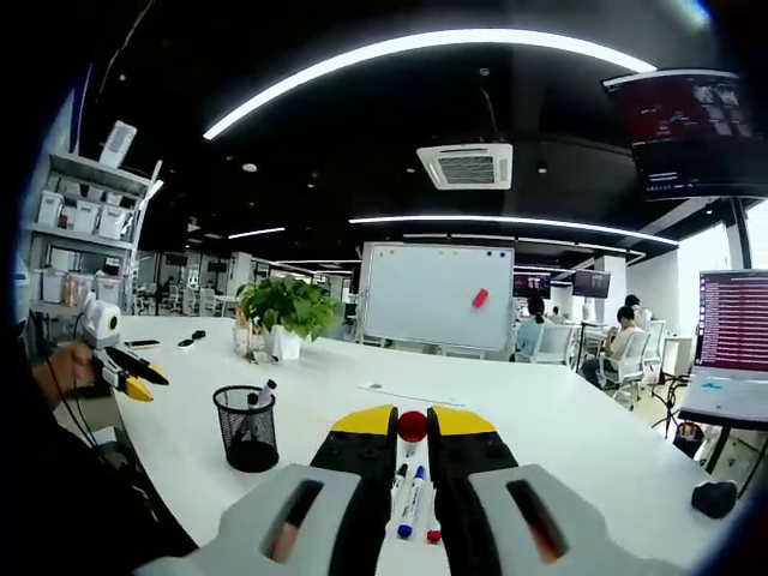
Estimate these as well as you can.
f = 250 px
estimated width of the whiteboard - 0.580m
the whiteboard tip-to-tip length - 0.876m
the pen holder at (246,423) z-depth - 0.227m
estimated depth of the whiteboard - 1.509m
